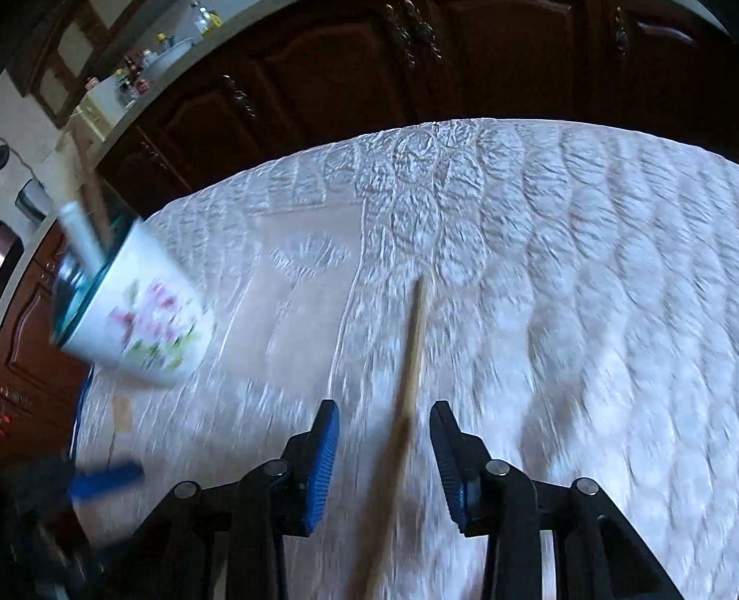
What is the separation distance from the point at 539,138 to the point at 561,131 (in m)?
0.018

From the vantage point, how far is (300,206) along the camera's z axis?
22.5 cm

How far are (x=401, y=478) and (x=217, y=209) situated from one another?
27.7cm

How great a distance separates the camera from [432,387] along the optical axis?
14.3 centimetres

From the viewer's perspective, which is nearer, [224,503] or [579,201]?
[224,503]

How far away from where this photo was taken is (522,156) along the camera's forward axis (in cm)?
15.7

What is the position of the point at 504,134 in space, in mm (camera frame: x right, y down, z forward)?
(85, -109, 163)

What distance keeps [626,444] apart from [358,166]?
23.0cm

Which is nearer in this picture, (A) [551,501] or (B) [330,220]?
(A) [551,501]

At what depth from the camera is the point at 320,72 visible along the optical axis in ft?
1.701

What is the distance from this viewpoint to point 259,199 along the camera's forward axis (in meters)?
0.243

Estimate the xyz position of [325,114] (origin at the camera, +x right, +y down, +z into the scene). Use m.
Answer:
(-0.104, -0.434, 0.615)

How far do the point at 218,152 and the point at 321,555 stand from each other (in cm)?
92.9

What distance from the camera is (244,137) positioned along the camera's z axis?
26.98 inches

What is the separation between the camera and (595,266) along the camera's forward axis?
13.4 centimetres

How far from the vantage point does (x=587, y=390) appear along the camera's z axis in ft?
0.367

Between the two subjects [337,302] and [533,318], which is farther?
[337,302]

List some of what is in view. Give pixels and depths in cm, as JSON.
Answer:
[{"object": "long wooden stick", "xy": [412, 357], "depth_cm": 15.5}]
